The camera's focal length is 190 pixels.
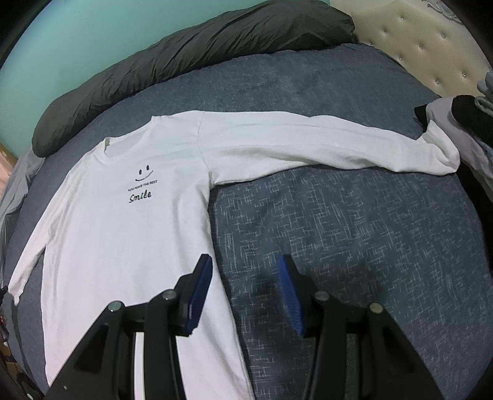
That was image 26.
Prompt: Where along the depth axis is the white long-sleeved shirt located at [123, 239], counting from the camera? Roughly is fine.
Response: roughly 217 mm

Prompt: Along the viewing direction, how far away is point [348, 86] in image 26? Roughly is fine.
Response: roughly 341 mm

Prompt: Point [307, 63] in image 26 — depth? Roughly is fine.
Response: roughly 435 mm

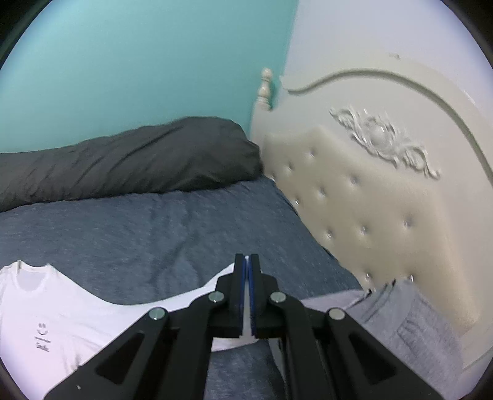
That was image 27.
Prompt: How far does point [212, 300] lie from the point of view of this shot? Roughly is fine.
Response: roughly 74 mm

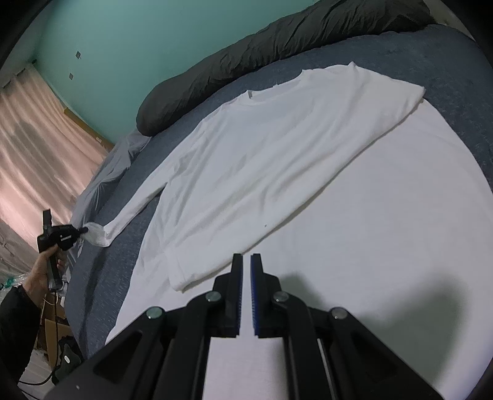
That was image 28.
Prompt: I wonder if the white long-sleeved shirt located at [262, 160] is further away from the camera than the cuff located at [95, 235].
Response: no

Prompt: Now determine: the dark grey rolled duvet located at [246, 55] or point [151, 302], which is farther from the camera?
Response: the dark grey rolled duvet located at [246, 55]

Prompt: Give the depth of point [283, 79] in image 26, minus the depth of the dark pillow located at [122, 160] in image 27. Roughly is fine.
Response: -203 mm

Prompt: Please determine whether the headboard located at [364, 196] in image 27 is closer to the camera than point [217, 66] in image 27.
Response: yes

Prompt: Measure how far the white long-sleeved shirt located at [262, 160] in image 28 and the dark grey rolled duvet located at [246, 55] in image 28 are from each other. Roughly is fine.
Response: roughly 684 mm

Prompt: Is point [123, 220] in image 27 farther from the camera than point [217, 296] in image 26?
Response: yes

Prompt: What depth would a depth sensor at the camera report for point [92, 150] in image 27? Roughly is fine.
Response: roughly 577 mm

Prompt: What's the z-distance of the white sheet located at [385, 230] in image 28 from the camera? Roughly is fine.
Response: roughly 113 mm

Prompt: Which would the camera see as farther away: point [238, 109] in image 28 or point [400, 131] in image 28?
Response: point [238, 109] in image 28

